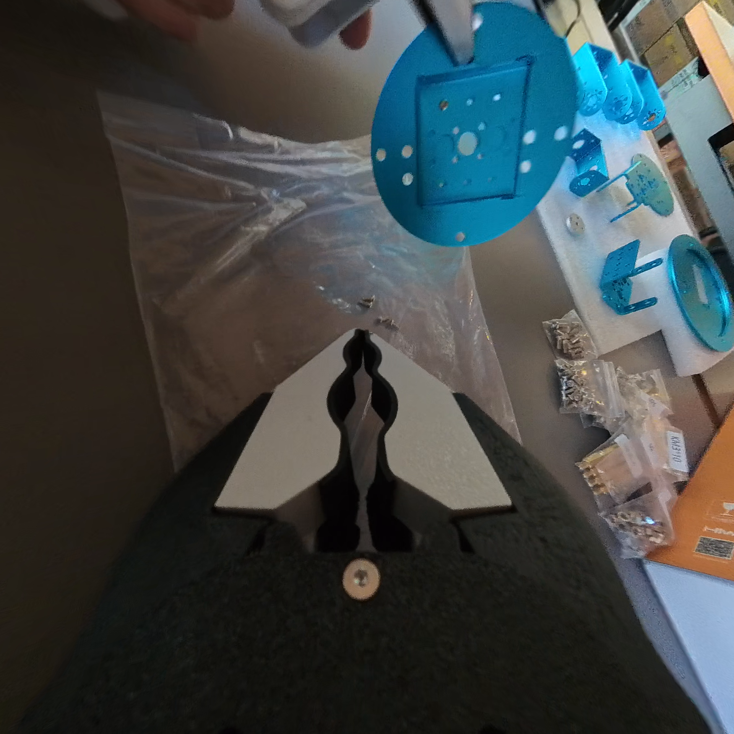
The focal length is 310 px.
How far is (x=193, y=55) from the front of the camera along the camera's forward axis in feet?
0.518

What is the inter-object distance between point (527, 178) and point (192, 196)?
149 millimetres

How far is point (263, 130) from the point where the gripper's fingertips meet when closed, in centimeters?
12.5

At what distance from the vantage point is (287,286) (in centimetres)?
15.2

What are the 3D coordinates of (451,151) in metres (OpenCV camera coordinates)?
(0.035, -0.090, 0.129)

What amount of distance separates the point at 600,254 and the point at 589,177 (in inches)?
2.55

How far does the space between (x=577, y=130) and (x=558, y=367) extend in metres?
0.266

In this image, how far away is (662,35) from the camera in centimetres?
270.7

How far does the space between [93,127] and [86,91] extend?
0.059ft

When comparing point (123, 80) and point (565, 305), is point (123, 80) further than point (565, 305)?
No

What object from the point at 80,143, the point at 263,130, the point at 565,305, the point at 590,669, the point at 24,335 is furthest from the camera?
the point at 565,305

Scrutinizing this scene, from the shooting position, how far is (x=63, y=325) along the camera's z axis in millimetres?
113

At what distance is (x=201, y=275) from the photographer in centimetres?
13.6

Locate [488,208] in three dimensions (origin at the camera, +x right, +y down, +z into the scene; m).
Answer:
(0.055, -0.071, 0.138)

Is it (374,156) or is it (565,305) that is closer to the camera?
(374,156)

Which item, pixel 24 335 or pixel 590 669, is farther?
pixel 24 335

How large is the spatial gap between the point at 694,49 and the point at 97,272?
4577 millimetres

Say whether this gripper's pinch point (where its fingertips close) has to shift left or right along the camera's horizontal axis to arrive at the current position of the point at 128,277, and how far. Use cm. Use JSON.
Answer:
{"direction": "left", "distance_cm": 9.6}

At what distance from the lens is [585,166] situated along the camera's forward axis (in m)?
0.283

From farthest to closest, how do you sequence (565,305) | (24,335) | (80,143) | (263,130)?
(565,305), (263,130), (80,143), (24,335)

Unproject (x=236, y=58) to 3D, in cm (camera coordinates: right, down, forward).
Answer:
(-7.1, -16.8, 16.8)

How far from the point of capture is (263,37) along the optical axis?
17.9 cm

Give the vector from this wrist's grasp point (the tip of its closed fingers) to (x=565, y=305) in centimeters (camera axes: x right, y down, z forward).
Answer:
(15.7, -3.3, 9.0)

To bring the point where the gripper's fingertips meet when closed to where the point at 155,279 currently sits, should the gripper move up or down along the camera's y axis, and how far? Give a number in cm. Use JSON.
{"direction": "up", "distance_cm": 2.1}

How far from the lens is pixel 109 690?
39 mm

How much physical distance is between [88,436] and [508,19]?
0.682ft

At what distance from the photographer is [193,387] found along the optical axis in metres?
0.126
